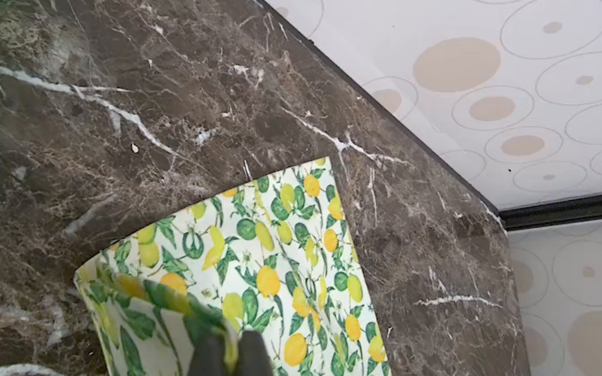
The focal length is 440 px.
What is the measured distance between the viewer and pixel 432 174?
70.7 cm

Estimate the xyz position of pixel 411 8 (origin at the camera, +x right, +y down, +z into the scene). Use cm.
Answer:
(12.8, -20.2, 52.6)

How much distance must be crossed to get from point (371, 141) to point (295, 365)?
1.003 feet

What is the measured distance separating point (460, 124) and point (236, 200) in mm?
482

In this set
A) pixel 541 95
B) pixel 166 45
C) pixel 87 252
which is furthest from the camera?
pixel 541 95

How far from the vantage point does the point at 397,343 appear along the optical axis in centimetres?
52.9

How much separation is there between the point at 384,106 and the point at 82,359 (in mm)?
533

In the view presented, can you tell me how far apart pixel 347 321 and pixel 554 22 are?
0.397 metres

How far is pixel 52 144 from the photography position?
0.261 metres

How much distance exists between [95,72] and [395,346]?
40.8cm

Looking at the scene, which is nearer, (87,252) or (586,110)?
(87,252)

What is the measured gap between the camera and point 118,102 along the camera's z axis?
0.996 ft

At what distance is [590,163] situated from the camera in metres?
0.789

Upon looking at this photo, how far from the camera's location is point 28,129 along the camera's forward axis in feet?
0.820

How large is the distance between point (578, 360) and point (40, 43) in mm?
908

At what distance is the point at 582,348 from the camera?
0.845 m

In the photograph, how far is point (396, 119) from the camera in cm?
69.9

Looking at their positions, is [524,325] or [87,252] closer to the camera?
[87,252]

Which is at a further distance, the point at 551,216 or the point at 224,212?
the point at 551,216

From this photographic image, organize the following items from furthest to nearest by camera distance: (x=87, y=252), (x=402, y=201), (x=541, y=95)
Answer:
(x=541, y=95) → (x=402, y=201) → (x=87, y=252)

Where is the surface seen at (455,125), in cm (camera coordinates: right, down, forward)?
(23.3, -9.7, 72.9)

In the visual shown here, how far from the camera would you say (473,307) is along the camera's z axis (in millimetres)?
701

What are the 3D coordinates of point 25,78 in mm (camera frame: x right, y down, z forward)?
(-179, -65, 252)
